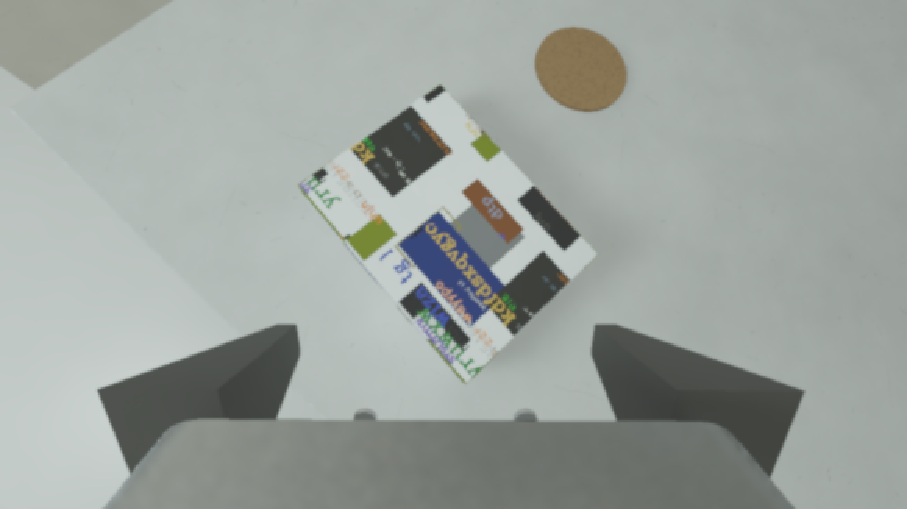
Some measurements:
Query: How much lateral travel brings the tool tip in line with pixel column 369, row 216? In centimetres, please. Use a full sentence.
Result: The left/right gap between the gripper fingers and pixel column 369, row 216 measures 5 cm to the left.
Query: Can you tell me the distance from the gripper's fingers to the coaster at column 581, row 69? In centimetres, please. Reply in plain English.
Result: Straight-line range from the fingertips to the coaster at column 581, row 69: 31 cm.
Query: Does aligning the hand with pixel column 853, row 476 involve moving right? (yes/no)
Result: Yes
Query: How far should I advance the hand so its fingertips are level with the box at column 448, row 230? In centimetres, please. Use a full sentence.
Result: Depth-wise, along the approach, the box at column 448, row 230 lies in front of the fingers by 14 cm.
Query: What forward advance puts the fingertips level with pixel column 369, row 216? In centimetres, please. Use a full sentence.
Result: Projected onto the approach axis, the distance from the fingertips to pixel column 369, row 216 comes to 14 cm.
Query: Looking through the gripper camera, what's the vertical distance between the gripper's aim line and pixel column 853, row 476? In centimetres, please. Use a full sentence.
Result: In the gripper frame, the vertical correction needed to align with pixel column 853, row 476 is 19 cm down.
